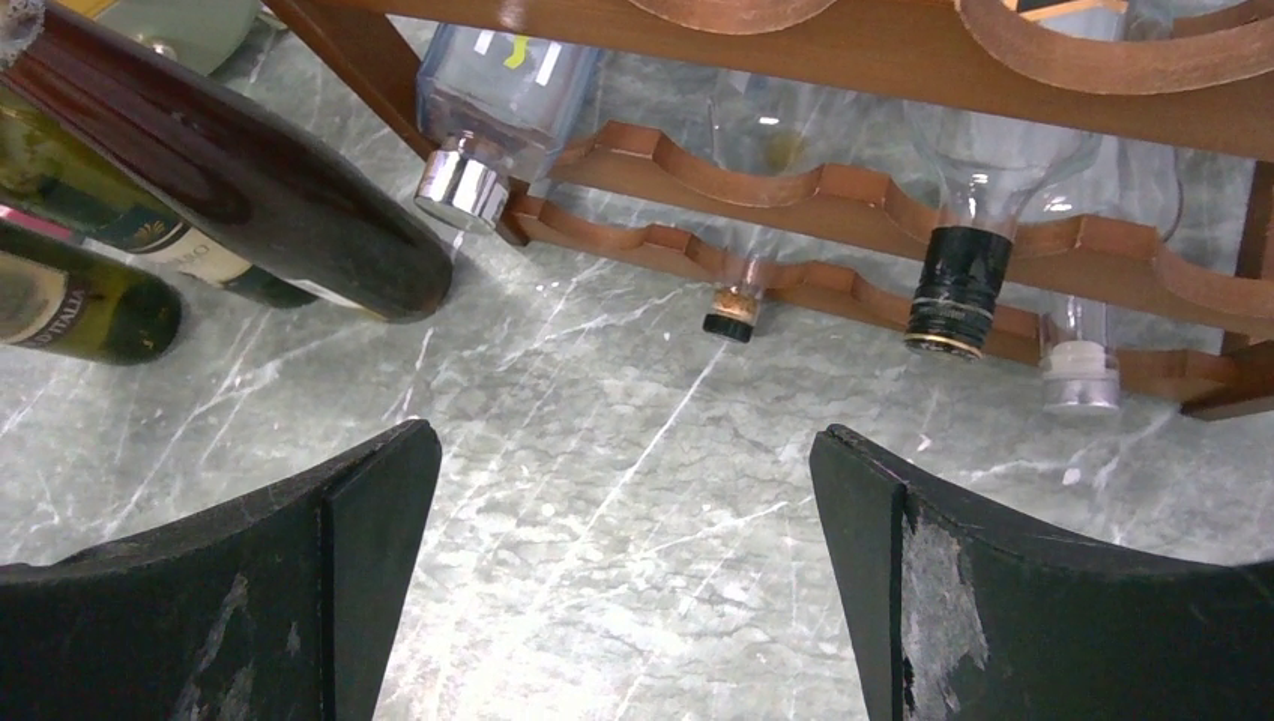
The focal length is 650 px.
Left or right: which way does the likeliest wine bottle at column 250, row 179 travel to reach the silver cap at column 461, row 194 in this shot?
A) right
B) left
A) right
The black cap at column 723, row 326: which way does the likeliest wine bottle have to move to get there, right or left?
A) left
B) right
B) right
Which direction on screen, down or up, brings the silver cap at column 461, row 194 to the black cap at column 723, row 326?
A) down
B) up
A) down
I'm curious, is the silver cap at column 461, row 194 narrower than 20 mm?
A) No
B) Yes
A) No
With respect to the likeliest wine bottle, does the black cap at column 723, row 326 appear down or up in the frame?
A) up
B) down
B) down
